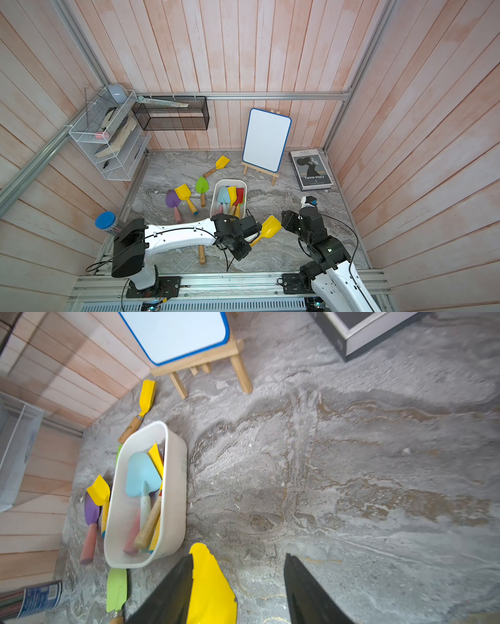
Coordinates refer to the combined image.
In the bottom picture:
Query: Along the direction of approach, how far does the pale blue shovel at x=142, y=474 lie ahead of the tips?
Result: 26.5 centimetres.
Query: how far is the pale blue shovel at x=142, y=474 off the gripper centerline, left or right?
Result: 21.2 centimetres left.
